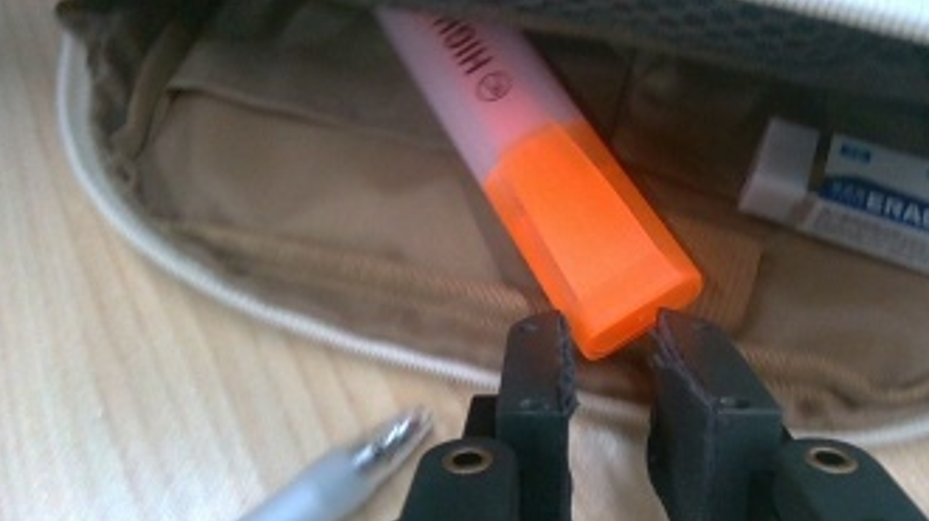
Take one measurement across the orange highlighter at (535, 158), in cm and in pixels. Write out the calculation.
True span ≈ 2.1 cm
Edge pixels: (483, 191), (591, 124)
Apparent span = √((591 - 483)² + (191 - 124)²) = 127 px
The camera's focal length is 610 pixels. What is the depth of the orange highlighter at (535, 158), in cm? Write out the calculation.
Distance from the camera = focal length × true span / apparent span = 610 × 2.1 / 127 = 10.1 cm
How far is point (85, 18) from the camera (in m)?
0.136
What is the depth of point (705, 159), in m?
0.131
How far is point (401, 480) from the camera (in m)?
0.118
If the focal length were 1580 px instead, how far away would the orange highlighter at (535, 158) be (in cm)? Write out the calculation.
Distance from the camera = focal length × true span / apparent span = 1580 × 2.1 / 127 = 26.1 cm
